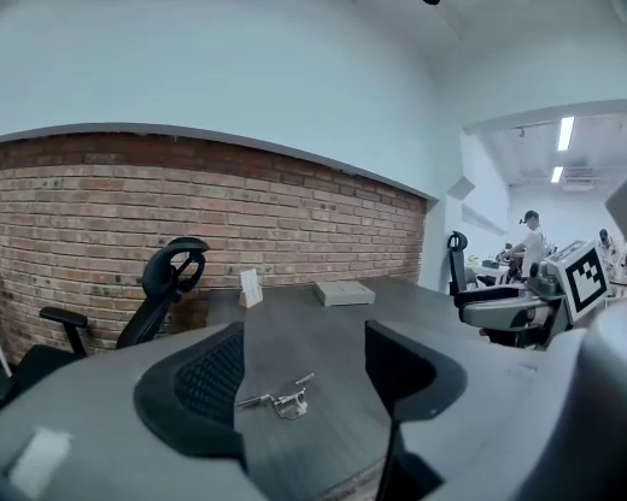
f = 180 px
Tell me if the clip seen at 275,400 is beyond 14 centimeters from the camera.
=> Yes.
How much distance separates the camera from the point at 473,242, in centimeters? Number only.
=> 223.0
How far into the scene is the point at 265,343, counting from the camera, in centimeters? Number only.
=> 46.1
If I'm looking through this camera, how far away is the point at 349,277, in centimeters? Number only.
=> 116.2
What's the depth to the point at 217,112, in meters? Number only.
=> 0.545
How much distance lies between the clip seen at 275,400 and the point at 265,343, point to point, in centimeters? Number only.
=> 19.8
